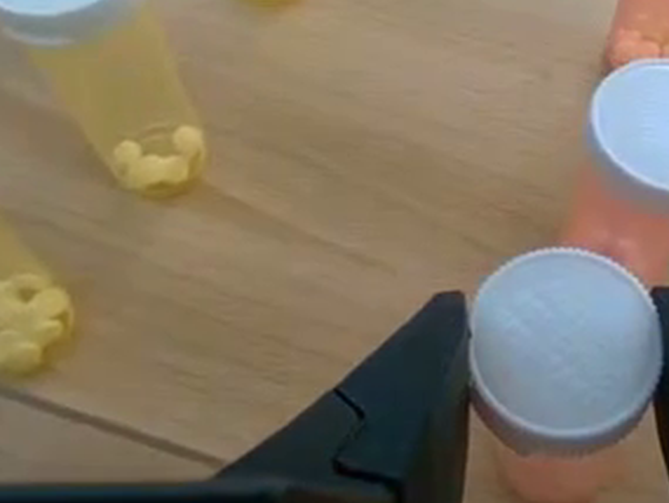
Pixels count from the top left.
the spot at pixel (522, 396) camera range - 93 mm
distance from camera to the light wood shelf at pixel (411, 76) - 198 mm
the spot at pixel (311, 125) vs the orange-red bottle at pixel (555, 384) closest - The orange-red bottle at pixel (555, 384)
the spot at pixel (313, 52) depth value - 204 mm
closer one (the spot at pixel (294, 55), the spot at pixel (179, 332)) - The spot at pixel (179, 332)
